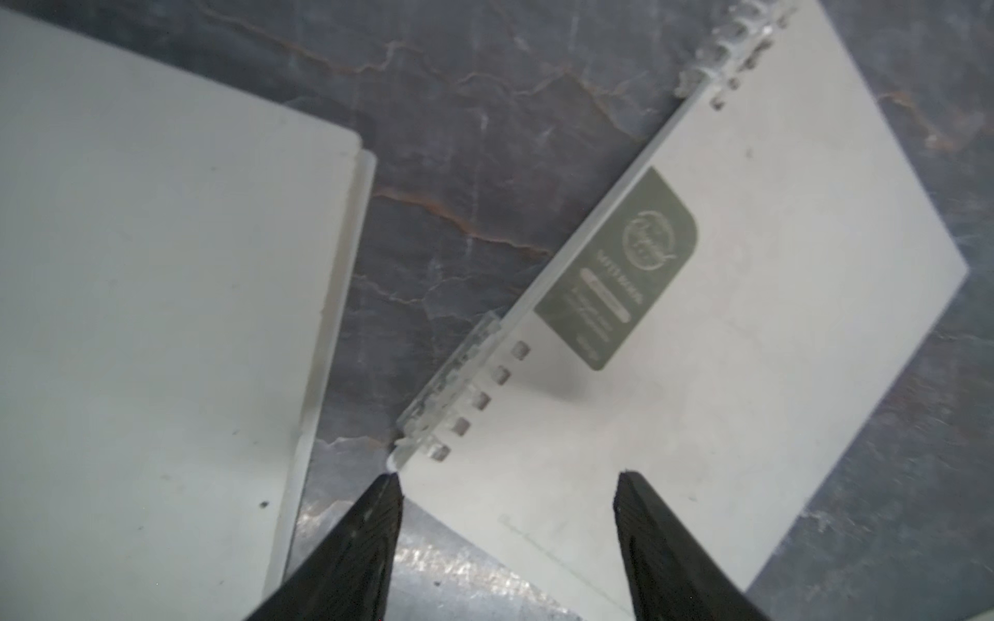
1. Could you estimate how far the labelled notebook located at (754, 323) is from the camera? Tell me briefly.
Around 13.8 centimetres.
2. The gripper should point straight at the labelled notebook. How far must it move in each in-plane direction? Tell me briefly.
Roughly 10.0 centimetres right and 1.8 centimetres up.
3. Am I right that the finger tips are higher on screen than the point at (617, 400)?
No.
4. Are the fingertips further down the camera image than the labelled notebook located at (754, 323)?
Yes.
